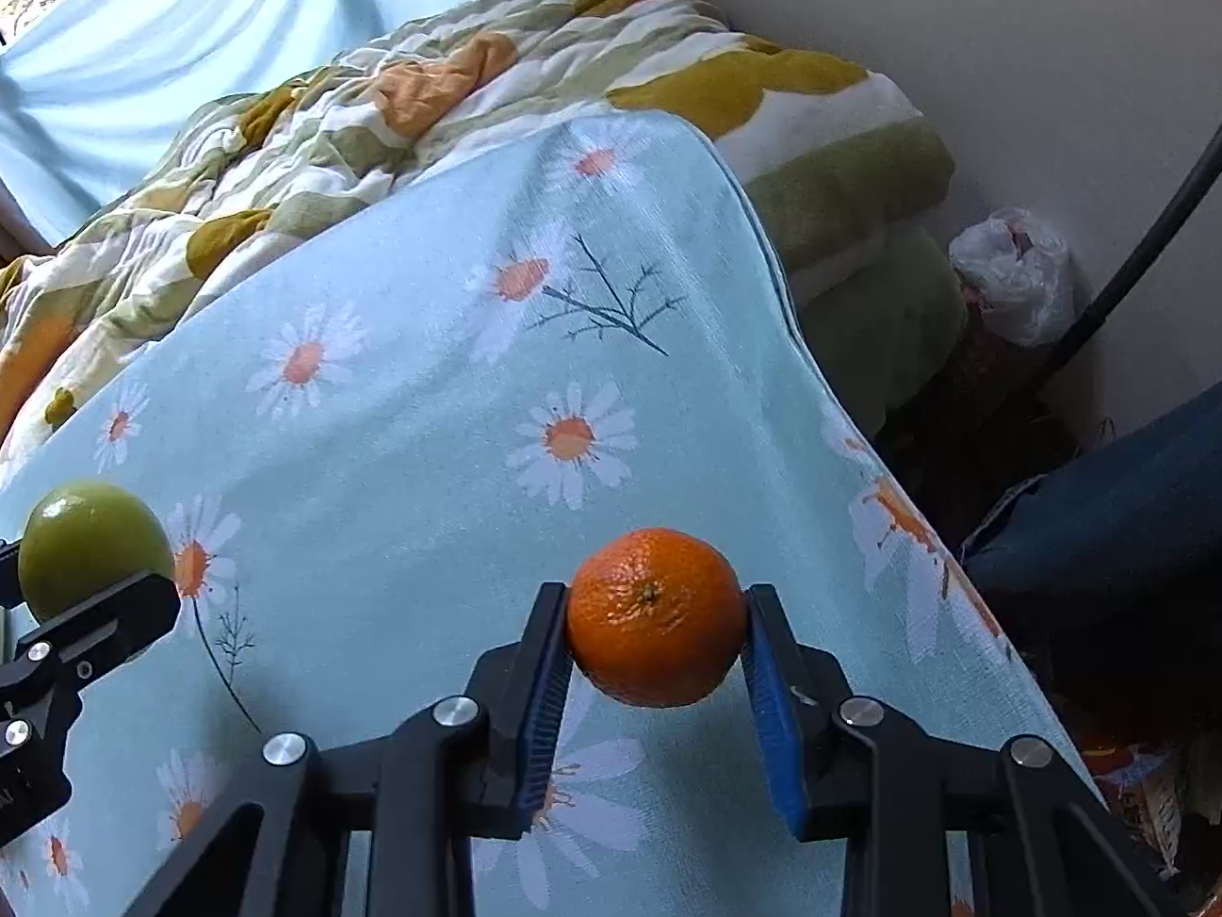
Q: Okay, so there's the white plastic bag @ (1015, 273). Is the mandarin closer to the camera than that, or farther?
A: closer
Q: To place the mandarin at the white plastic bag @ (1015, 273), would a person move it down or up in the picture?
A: up
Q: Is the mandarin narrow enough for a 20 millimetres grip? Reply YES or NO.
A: NO
